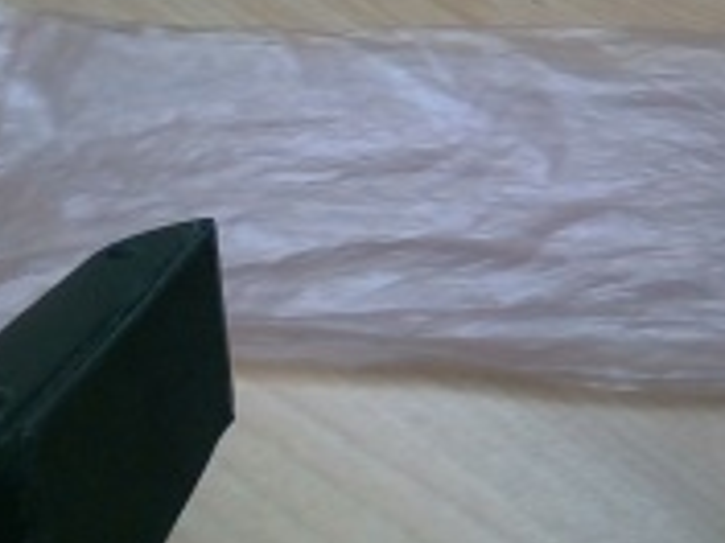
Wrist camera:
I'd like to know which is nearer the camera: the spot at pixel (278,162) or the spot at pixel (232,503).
Comparing how far the spot at pixel (278,162) and the spot at pixel (232,503) are from the camera, the nearer is the spot at pixel (232,503).
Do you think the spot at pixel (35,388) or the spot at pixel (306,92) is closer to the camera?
In this photo, of the spot at pixel (35,388) and the spot at pixel (306,92), the one closer to the camera is the spot at pixel (35,388).
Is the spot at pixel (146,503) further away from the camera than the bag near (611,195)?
Nope
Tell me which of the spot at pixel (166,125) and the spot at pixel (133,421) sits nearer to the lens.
When the spot at pixel (166,125) and the spot at pixel (133,421) are compared by distance to the camera, the closer is the spot at pixel (133,421).
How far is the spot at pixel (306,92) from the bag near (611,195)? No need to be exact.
The Euclidean distance from the spot at pixel (306,92) to the bag near (611,195) measures 7 cm.
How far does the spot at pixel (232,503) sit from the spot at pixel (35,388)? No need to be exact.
The spot at pixel (232,503) lies at a distance from the spot at pixel (35,388) of about 10 cm.
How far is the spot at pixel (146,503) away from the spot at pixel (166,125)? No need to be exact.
Measured in 3D, the distance from the spot at pixel (146,503) to the spot at pixel (166,125) is 14 cm.
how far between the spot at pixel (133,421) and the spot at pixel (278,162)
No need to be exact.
The segment joining the spot at pixel (133,421) and the spot at pixel (278,162) has a length of 13 cm.
